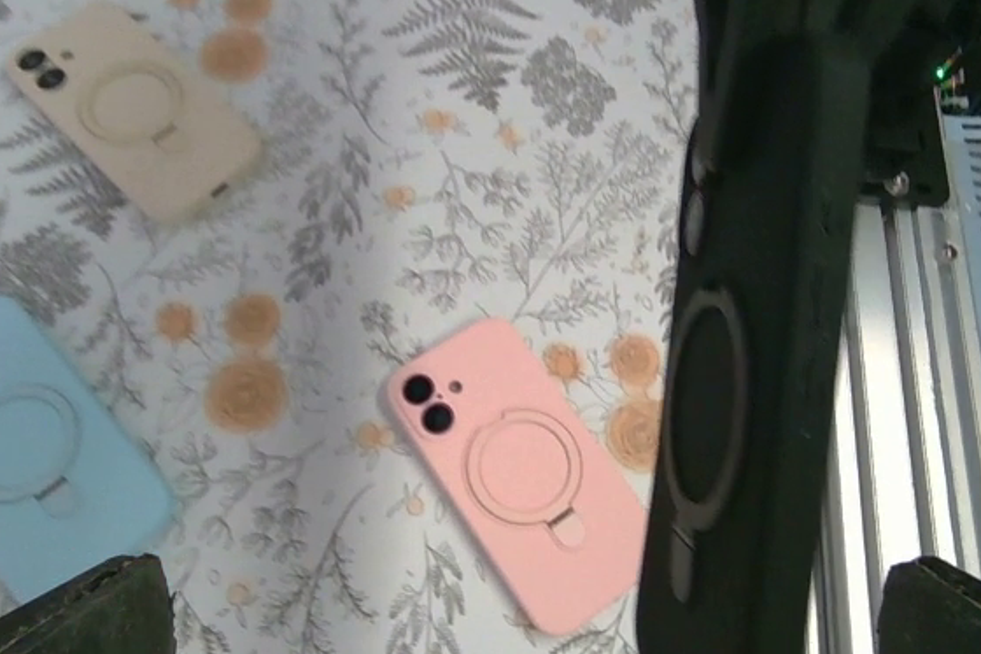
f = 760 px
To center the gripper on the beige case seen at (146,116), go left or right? left
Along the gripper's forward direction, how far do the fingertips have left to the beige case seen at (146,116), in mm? 360
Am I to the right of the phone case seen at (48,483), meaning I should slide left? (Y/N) Y.
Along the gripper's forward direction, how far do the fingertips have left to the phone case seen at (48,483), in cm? 20.9
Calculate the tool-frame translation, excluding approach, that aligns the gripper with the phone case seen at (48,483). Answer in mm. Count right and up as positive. [-219, -141]
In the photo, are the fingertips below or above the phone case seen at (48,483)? Below.
